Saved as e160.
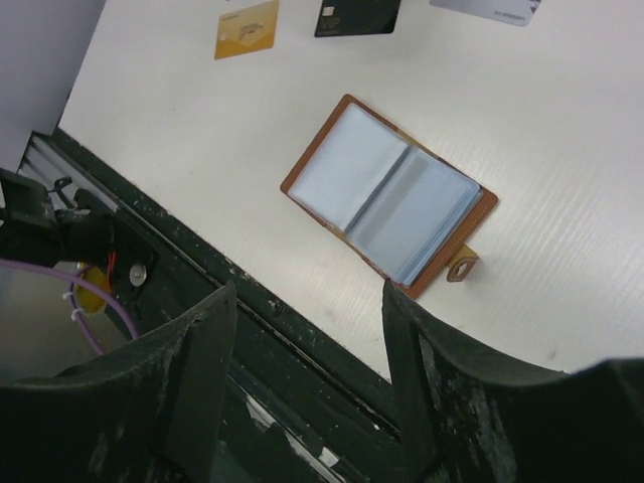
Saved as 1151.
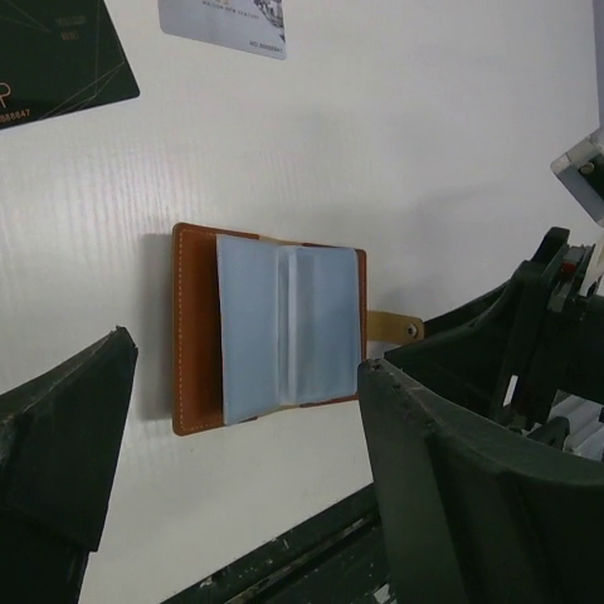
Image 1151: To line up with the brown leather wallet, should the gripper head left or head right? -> Left
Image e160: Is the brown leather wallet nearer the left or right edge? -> Right
